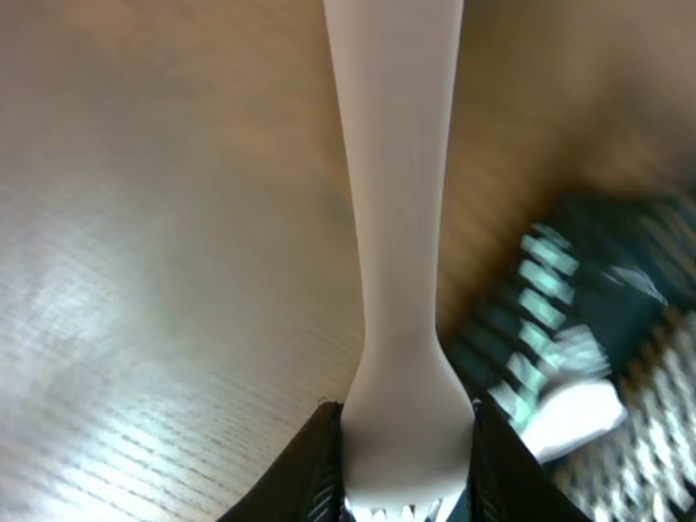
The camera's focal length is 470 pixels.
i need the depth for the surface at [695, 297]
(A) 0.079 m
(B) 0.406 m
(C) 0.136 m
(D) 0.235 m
(D) 0.235 m
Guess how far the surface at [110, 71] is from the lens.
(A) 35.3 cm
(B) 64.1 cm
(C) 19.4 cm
(C) 19.4 cm
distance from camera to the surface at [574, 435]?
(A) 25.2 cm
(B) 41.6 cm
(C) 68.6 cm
(A) 25.2 cm
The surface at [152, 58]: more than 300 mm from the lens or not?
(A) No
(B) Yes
(A) No
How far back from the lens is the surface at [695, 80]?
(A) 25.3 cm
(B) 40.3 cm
(A) 25.3 cm
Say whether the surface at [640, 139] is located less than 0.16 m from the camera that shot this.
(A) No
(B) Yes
(A) No
